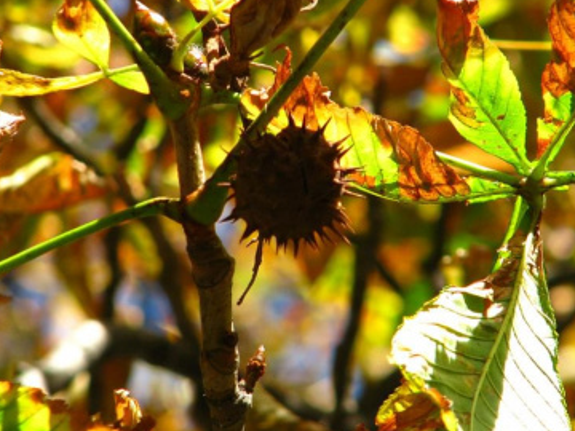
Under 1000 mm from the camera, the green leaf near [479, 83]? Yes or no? Yes.
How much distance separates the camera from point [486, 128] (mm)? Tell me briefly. About 686 mm from the camera.
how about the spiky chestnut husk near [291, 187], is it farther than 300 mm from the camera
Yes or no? Yes.
